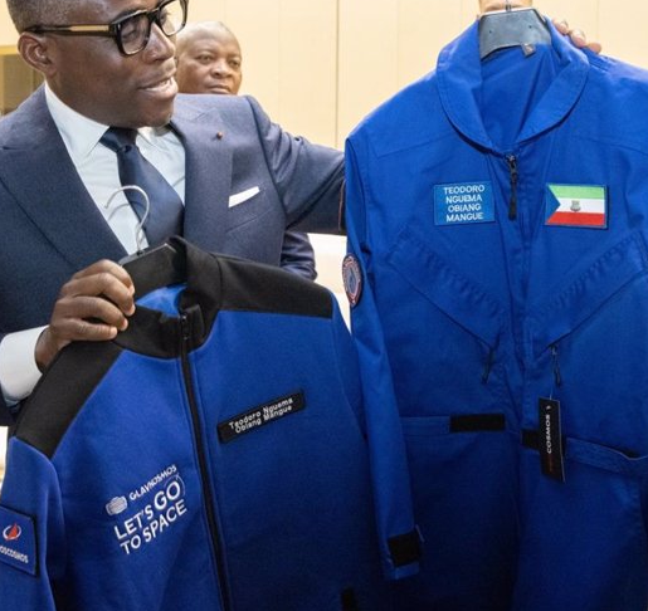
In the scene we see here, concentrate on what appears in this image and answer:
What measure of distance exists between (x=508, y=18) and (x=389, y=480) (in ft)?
2.51

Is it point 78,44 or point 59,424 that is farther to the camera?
point 78,44

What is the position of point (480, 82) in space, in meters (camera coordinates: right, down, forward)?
(0.25, -0.36, 1.60)

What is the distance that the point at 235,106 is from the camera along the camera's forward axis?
1.78 m

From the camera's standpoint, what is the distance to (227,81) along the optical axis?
2.80 metres

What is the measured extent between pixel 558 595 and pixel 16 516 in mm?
857

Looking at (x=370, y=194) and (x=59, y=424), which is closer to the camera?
(x=59, y=424)

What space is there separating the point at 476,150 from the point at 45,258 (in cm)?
69

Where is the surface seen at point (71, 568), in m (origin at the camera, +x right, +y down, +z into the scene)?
(-0.30, 0.32, 1.19)

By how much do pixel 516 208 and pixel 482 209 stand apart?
0.05 meters

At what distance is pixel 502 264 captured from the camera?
5.15ft

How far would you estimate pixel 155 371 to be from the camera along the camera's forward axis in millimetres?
1262

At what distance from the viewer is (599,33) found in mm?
7495

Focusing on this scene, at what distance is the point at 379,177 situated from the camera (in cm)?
159

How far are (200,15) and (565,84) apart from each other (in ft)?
26.2

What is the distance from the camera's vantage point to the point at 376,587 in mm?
1492

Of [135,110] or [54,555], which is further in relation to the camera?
[135,110]

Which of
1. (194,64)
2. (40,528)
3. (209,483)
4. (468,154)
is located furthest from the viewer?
(194,64)

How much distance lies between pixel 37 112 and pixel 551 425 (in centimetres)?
95

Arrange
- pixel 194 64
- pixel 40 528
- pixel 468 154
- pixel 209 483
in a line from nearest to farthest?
pixel 40 528 < pixel 209 483 < pixel 468 154 < pixel 194 64

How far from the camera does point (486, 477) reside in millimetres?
1617

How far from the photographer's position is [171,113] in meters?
1.54

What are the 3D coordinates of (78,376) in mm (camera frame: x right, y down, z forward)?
(-296, 86, 1192)
